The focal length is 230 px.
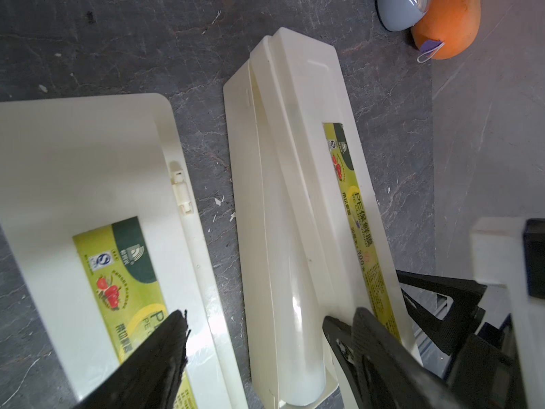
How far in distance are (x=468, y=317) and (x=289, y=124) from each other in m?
0.197

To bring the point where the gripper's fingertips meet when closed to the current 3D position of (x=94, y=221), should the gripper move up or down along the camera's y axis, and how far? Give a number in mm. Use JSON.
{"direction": "up", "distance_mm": 39}

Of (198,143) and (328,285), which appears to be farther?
(198,143)

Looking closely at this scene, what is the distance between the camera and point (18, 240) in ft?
0.336

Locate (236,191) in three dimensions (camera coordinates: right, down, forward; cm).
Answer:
(-3.8, -1.4, 24.3)

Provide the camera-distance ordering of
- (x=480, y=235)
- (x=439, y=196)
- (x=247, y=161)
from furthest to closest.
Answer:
(x=439, y=196)
(x=247, y=161)
(x=480, y=235)

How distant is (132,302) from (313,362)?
0.188 m

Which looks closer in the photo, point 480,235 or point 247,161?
point 480,235

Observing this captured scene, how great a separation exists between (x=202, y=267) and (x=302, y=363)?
15.1 centimetres

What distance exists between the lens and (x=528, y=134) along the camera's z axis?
44.6 centimetres

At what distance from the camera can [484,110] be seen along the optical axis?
0.485 m

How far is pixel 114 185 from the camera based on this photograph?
0.120 meters

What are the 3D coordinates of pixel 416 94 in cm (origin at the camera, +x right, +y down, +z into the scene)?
(29.0, -20.9, 45.7)

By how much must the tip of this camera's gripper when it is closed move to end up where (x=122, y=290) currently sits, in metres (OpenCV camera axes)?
(-0.082, -0.002, 0.030)

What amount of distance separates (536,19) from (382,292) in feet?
1.898

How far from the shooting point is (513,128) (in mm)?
460

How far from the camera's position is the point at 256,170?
20.6cm

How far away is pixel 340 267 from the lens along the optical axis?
0.159 meters

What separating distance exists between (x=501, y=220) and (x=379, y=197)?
30.2cm

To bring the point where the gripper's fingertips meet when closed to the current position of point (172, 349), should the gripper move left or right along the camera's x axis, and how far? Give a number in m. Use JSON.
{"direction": "left", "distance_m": 0.036}

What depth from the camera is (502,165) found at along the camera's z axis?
0.486 metres

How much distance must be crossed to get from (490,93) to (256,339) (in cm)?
62.7

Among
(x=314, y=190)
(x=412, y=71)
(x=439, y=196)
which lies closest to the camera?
(x=314, y=190)

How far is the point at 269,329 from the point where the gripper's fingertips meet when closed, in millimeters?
156

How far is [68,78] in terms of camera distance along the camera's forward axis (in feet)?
0.560

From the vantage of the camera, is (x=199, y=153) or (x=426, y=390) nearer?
(x=426, y=390)

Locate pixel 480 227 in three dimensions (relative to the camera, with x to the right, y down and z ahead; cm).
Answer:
(10.8, 1.1, 12.0)
